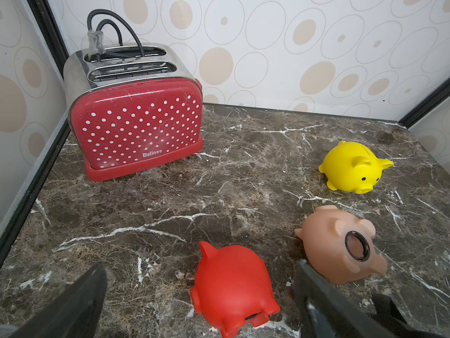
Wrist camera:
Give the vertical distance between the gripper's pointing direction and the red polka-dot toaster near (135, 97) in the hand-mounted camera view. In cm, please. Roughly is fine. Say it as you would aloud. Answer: up five centimetres
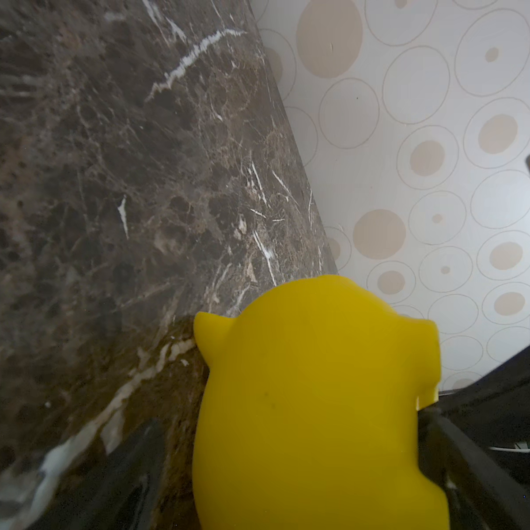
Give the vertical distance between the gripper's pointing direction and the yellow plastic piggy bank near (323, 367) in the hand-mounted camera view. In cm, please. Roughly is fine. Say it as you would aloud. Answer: up two centimetres
